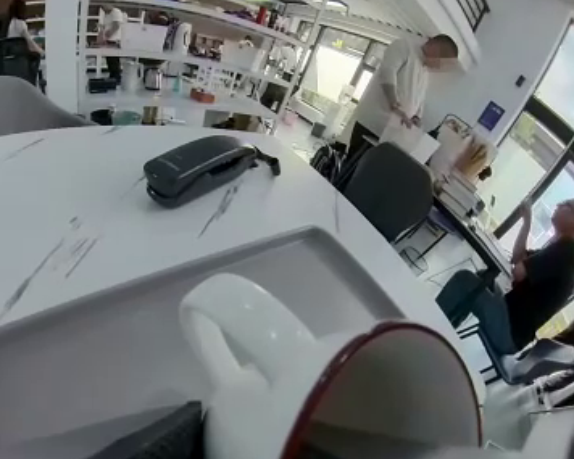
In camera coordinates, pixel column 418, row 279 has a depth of 43 cm.
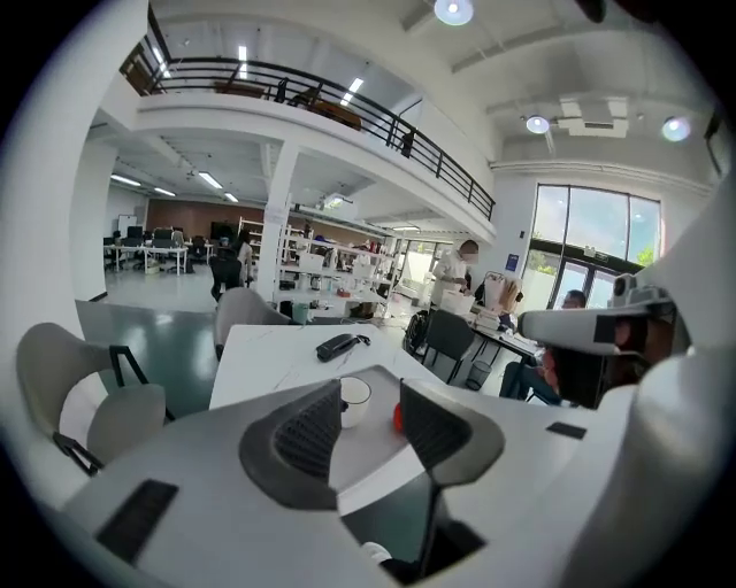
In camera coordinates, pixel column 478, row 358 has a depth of 231 cm.
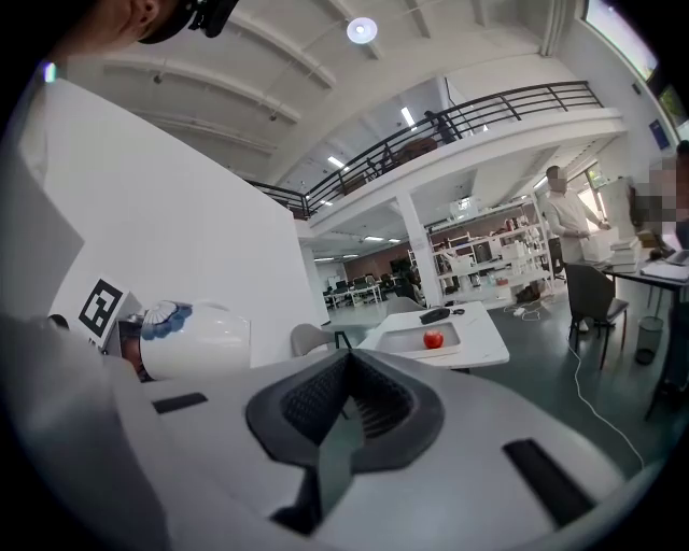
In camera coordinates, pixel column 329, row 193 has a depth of 381 cm.
